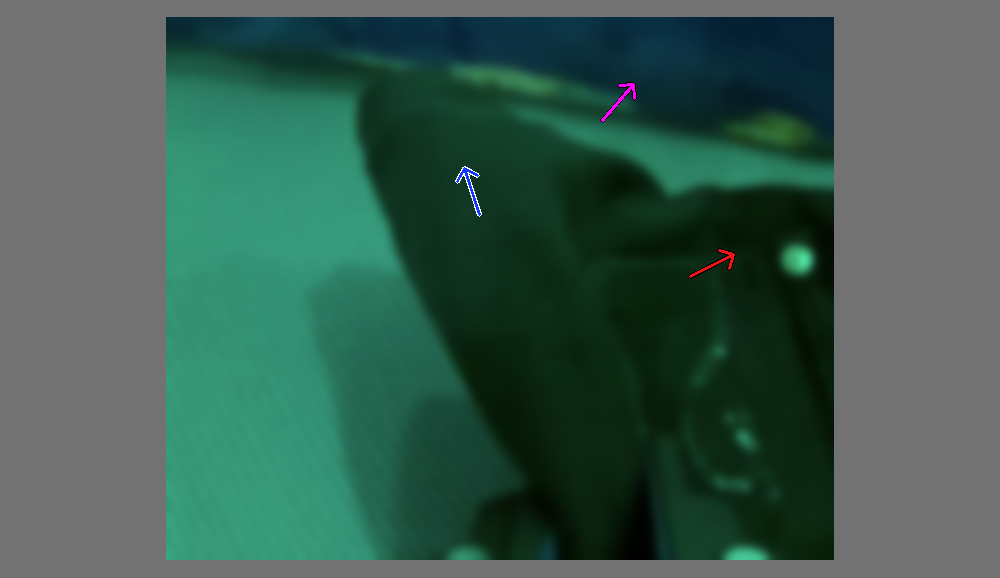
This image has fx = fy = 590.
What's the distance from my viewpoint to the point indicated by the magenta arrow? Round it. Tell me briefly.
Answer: Approximately 32cm.
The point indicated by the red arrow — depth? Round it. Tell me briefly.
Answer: That's 17cm.
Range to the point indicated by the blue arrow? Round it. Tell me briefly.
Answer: Looks like 13cm.
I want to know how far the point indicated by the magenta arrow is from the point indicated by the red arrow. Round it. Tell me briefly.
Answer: roughly 18cm
